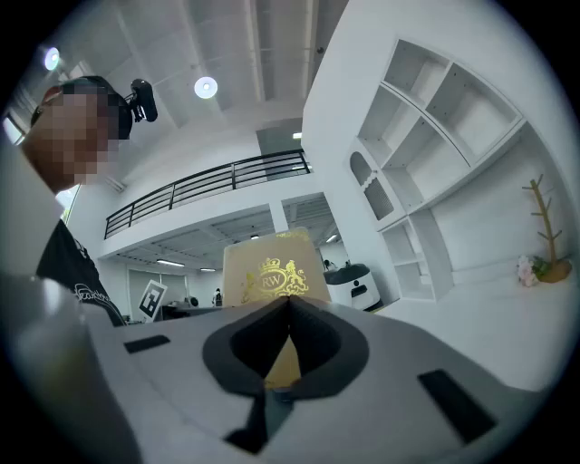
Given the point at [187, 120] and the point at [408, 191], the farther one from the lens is the point at [187, 120].
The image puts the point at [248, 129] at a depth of 3.09m.
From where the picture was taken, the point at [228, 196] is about 2.27m away.
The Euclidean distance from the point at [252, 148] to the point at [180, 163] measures 2.01m.
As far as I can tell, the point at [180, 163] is 2.88m from the camera.
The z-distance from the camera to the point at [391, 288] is 1.12m.
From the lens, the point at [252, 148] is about 3.07m away.
